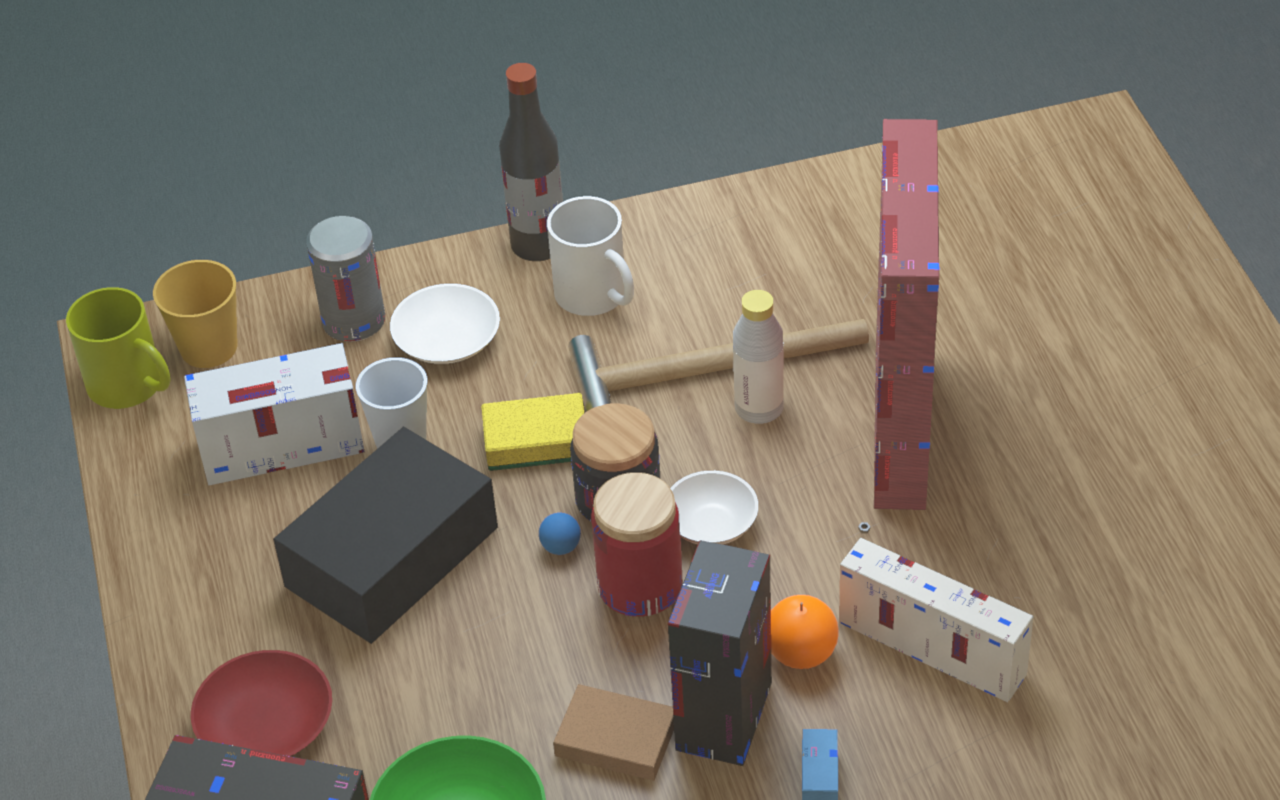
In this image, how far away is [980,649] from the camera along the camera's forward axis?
85.26 inches

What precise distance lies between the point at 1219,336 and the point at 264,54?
2.139m

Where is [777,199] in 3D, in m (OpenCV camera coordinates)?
(0.148, -0.216, 2.668)

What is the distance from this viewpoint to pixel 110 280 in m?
3.805

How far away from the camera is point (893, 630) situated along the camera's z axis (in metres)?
2.222

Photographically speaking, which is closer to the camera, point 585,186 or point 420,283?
point 420,283

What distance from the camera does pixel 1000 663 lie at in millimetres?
2162

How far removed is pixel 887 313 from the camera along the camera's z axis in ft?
7.113

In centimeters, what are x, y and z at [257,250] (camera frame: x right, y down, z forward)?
(-59.4, -23.2, 383.7)

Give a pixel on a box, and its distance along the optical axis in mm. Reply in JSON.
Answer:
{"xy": [615, 732], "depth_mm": 2165}

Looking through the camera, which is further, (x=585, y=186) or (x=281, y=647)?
(x=585, y=186)

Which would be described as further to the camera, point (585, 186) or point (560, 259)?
point (585, 186)

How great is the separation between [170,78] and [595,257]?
1.844 m

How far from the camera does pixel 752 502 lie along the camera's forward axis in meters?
2.340

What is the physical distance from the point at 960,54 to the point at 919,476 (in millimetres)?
1903

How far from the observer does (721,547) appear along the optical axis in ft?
6.879

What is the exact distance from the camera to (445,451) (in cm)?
233.8

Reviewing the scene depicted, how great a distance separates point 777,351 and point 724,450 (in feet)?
0.377
